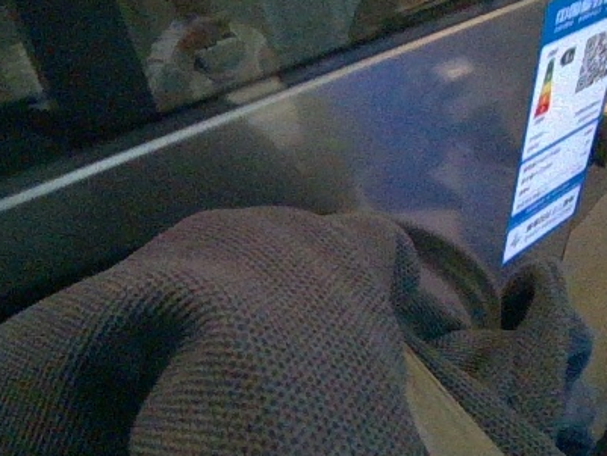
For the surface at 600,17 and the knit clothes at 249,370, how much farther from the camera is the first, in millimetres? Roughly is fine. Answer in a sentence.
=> With the knit clothes at 249,370 set to zero depth, the surface at 600,17 sits at 198 mm.
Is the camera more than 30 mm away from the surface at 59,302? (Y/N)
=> Y
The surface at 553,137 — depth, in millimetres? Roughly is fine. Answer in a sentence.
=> The surface at 553,137 sits 283 mm from the camera.
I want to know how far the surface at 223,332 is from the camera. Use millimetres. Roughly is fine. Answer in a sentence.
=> The surface at 223,332 has a depth from the camera of 62 mm.
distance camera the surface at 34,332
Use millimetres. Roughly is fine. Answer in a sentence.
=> The camera depth at the surface at 34,332 is 72 mm.
